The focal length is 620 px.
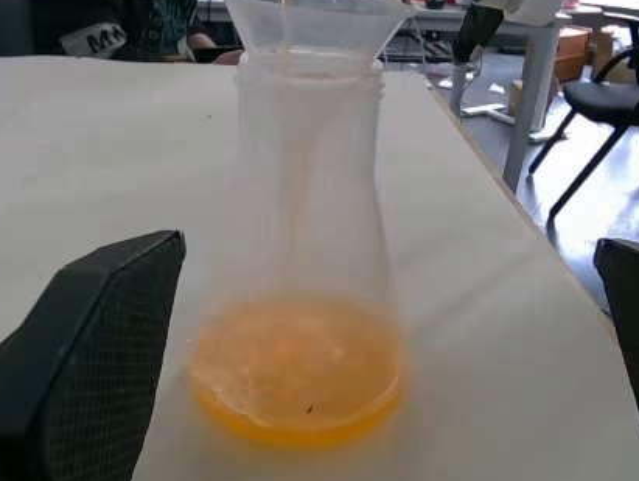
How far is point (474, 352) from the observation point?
26.6 cm

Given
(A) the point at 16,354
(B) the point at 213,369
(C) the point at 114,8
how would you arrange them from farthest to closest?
(C) the point at 114,8, (B) the point at 213,369, (A) the point at 16,354

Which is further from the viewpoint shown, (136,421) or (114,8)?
(114,8)

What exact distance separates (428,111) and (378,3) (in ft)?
1.380

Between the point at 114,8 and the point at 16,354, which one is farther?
the point at 114,8

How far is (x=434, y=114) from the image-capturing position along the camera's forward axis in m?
0.565

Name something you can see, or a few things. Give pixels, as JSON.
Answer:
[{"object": "clear funnel", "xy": [317, 16]}, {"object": "bottle", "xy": [302, 200]}]

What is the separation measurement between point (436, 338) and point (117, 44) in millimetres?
801

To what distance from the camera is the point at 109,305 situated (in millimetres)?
72

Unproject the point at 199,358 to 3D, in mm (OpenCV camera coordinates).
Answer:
(-47, 47, 246)

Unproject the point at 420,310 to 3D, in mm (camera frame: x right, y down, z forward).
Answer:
(48, 33, 292)

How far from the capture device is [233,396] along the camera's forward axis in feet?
0.755

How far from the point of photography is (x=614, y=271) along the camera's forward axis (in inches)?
3.75

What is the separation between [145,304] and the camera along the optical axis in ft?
0.276

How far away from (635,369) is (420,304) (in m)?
0.209

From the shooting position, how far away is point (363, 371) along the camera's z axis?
24.6cm

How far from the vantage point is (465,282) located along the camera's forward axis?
319 millimetres
